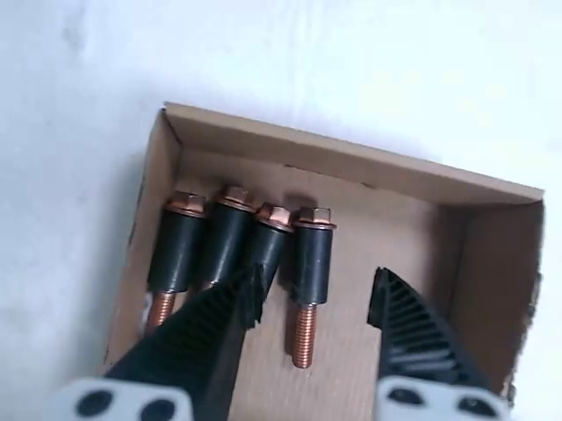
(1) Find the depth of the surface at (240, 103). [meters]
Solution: 0.186 meters
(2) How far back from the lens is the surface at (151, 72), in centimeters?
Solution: 18.0 centimeters
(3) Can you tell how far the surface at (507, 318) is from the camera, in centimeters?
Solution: 15.7 centimeters
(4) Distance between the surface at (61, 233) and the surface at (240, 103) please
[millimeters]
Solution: 98 millimeters
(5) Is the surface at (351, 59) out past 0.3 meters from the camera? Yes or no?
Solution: no
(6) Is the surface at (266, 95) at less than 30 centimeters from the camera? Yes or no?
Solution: yes
